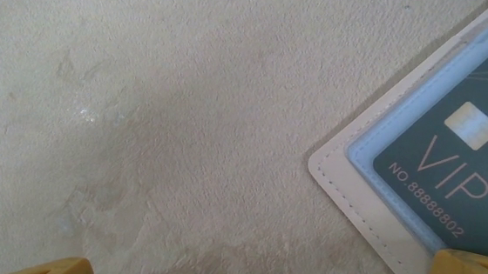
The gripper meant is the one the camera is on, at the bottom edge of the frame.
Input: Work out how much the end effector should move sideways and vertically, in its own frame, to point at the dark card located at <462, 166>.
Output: 0.057 m to the right, 0.025 m up
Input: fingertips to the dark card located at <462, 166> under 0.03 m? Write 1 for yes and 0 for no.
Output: 0
